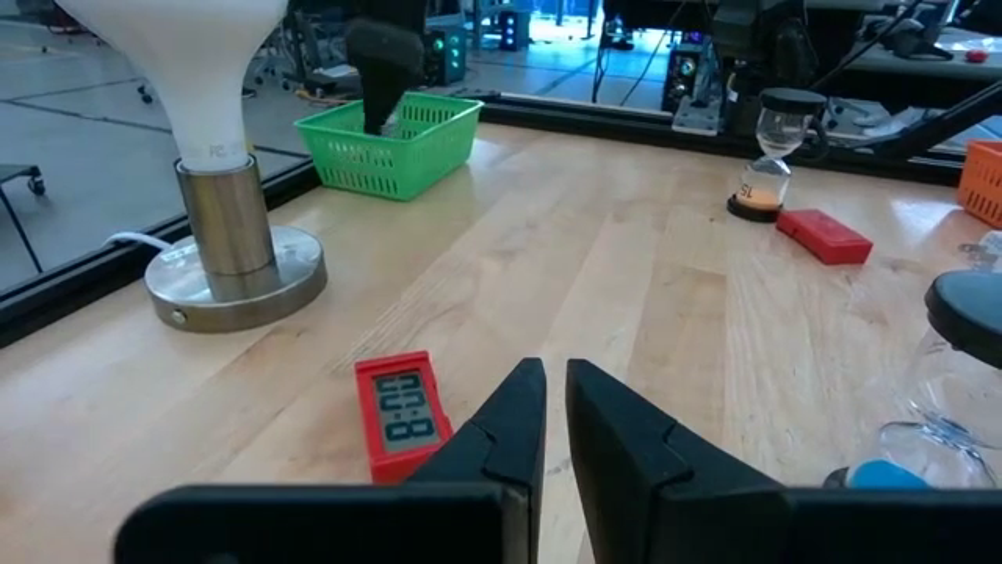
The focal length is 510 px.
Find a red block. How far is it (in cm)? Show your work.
Pixel: (830, 240)
Endpoints: (783, 213), (863, 261)
Span in pixels = sqrt((863 - 783)^2 + (261 - 213)^2) = 93 px
Physical span: about 6.7 cm
Depth = focal length * physical span / span in pixels = 510 * 6.7 / 93 = 36.7 cm
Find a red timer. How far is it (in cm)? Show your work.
Pixel: (409, 428)
Endpoints: (363, 424), (442, 411)
Span in pixels = sqrt((442 - 363)^2 + (424 - 411)^2) = 80 px
Physical span: about 3.2 cm
Depth = focal length * physical span / span in pixels = 510 * 3.2 / 80 = 20.4 cm
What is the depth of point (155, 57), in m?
0.217
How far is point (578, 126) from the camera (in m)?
0.616
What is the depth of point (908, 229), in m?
0.416
